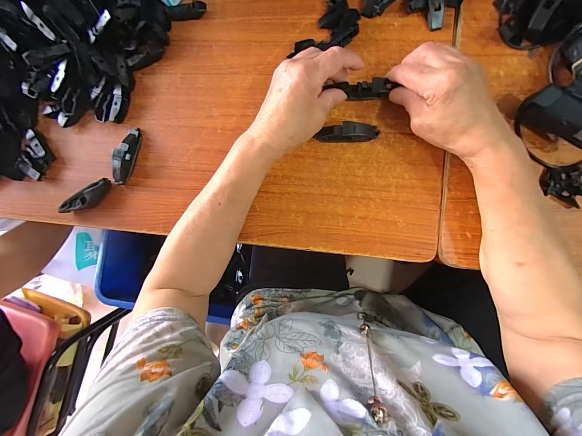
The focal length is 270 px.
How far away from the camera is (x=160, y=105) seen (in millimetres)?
381

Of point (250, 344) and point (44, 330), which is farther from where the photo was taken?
point (44, 330)

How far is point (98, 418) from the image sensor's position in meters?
0.175

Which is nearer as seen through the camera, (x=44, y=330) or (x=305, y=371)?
(x=305, y=371)

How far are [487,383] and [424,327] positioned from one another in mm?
203

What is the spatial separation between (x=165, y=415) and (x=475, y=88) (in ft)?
1.211

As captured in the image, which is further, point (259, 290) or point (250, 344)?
point (259, 290)

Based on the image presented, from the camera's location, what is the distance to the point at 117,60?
1.227ft

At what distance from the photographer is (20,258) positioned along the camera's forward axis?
1.508 feet

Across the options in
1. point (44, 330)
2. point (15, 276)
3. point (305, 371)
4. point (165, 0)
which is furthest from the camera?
point (44, 330)

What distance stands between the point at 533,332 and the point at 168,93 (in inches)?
20.24

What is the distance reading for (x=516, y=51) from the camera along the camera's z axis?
0.324 meters

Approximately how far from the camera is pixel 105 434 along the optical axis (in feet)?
0.522

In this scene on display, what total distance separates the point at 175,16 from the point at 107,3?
84mm

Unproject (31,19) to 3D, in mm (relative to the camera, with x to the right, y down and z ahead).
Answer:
(-341, -260, 353)

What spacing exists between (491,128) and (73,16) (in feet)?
1.713

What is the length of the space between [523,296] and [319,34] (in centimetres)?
38.4

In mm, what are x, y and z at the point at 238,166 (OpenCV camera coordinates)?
(-58, -57, 295)

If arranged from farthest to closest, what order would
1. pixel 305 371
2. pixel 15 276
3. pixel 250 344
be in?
pixel 15 276 > pixel 250 344 > pixel 305 371

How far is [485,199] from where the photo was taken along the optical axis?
0.283m

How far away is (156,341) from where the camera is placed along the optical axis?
0.775 feet

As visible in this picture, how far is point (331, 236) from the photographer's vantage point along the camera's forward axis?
34.0cm

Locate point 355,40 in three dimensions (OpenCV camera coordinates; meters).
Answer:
(0.084, -0.231, 0.350)
